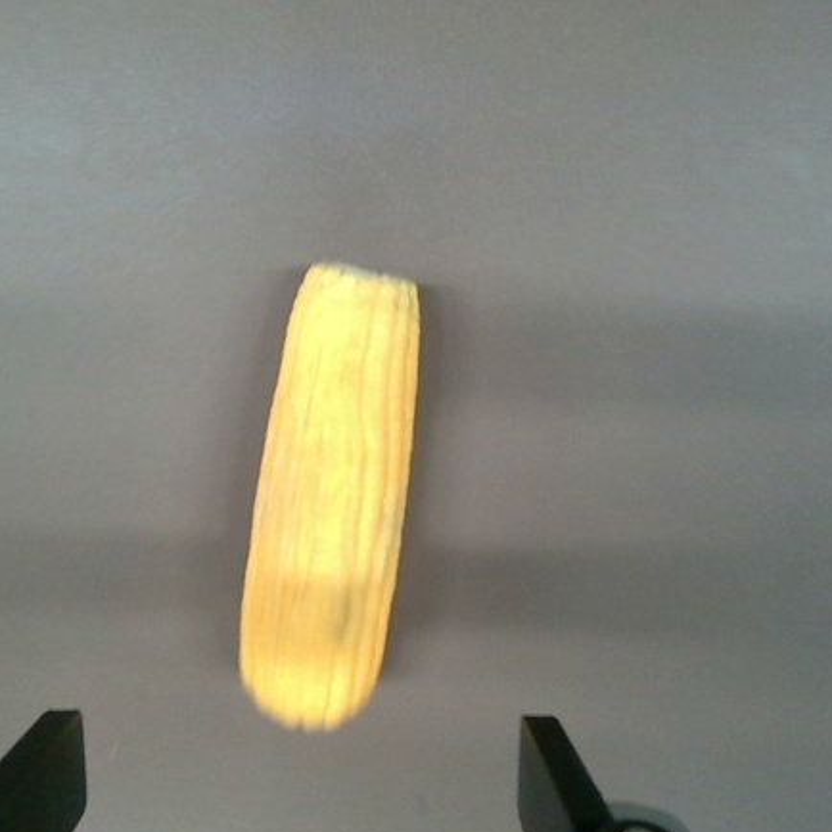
Q1. displacement to the corn at (x=334, y=518), fingertip origin, gripper axes
[cm] A rough figure will do.
A1. right 0, then up 3, then forward 7

